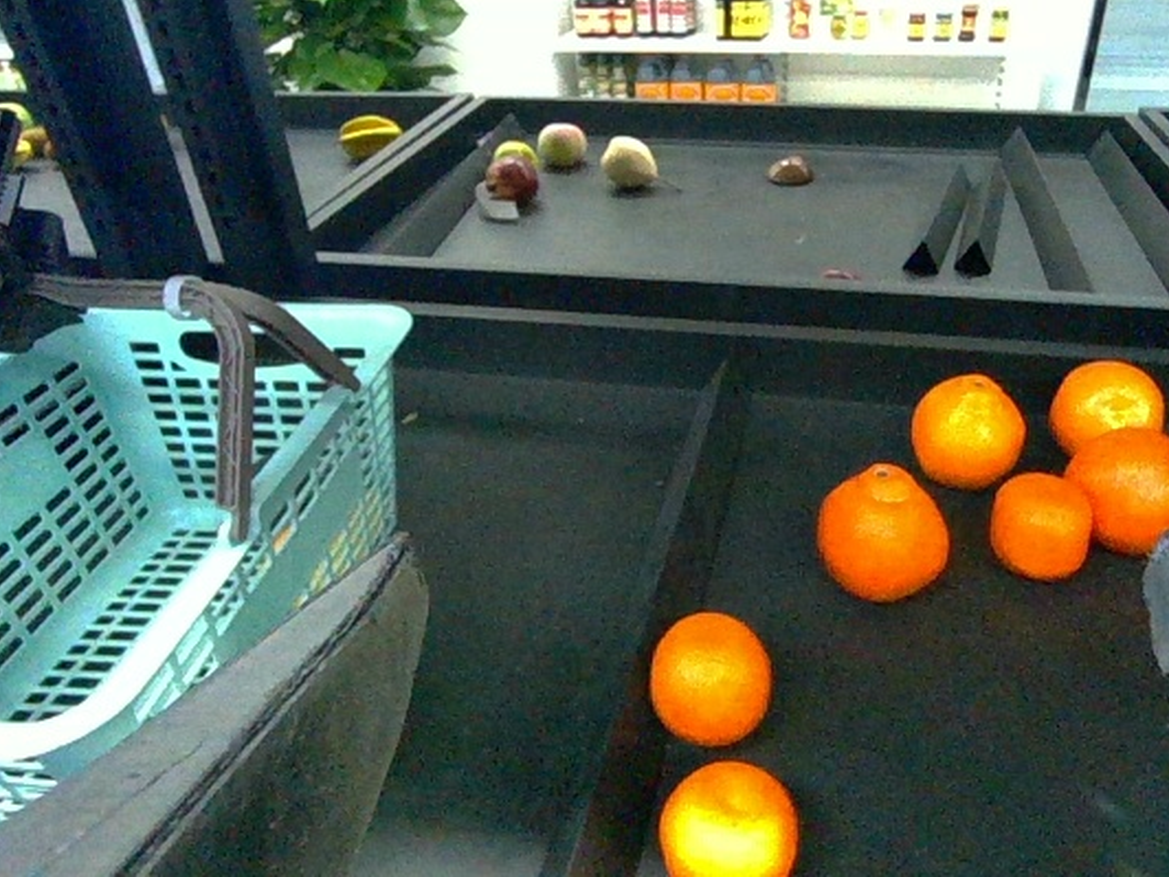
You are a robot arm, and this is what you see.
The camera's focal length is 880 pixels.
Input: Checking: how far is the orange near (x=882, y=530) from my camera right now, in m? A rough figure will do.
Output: I'd say 0.63m.
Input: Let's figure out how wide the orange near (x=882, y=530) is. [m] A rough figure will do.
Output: That'd be about 0.10m.
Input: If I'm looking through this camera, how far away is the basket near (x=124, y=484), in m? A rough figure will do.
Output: That's 0.72m.
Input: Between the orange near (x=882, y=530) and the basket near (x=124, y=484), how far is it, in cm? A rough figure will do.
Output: The distance is about 62cm.
